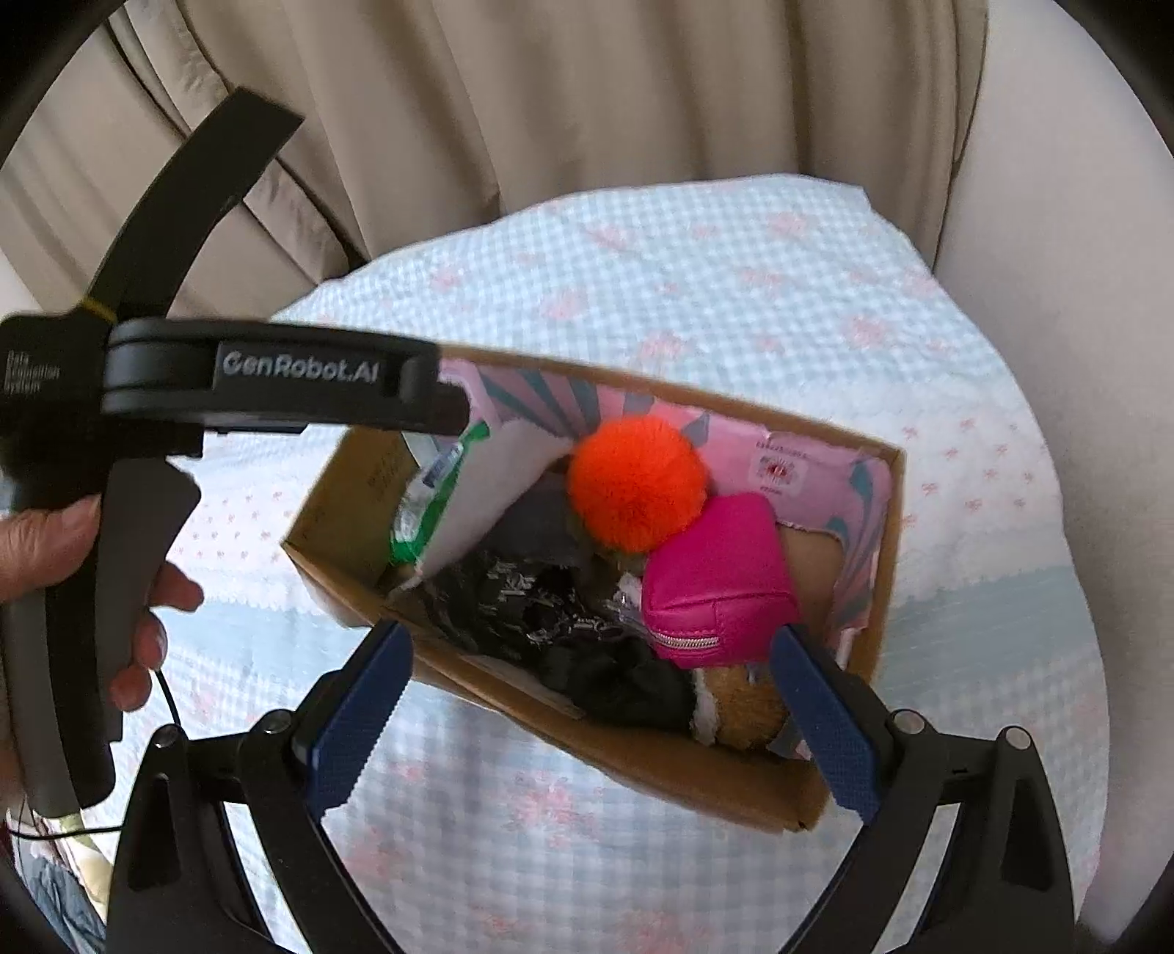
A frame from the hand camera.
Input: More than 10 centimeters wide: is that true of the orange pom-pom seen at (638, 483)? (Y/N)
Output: N.
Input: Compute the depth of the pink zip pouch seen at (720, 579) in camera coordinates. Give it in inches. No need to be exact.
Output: 7 inches, roughly.
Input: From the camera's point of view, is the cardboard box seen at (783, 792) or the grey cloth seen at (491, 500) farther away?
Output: The farther one is the grey cloth.
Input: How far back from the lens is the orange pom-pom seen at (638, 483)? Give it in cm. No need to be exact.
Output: Looks like 22 centimeters.
